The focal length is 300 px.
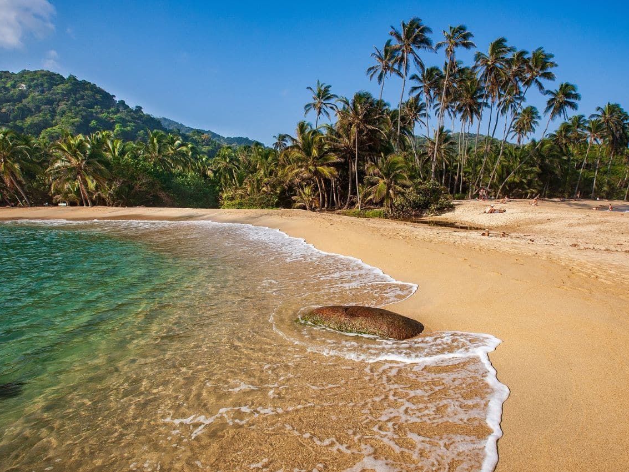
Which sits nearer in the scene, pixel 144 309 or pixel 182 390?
pixel 182 390

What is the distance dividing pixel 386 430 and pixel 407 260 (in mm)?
6714

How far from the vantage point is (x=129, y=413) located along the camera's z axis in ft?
10.9

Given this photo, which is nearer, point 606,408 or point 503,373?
point 606,408

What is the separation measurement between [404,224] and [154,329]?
56.3 ft

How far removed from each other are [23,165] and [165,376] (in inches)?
1496

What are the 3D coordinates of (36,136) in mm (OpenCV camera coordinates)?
(-66015, -23817, 75873)

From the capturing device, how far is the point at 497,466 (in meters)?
2.35

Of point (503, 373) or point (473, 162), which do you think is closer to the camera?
point (503, 373)

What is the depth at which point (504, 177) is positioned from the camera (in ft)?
129

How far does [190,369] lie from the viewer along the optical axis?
409 centimetres

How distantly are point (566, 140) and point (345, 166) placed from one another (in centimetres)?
4102

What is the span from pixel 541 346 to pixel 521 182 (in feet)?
148

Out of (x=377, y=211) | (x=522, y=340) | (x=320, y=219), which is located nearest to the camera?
(x=522, y=340)

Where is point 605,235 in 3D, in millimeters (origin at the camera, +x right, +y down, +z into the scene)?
(14401, -20, 14098)

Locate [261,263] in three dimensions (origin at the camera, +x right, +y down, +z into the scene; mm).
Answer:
(-1637, 869, 9701)

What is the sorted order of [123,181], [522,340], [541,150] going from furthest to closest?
1. [541,150]
2. [123,181]
3. [522,340]

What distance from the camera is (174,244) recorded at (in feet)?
44.8

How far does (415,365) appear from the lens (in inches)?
154

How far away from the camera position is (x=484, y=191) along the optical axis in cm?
3333

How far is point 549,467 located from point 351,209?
94.1 feet

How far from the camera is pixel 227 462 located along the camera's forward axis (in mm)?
2598

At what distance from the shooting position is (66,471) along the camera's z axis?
264 cm
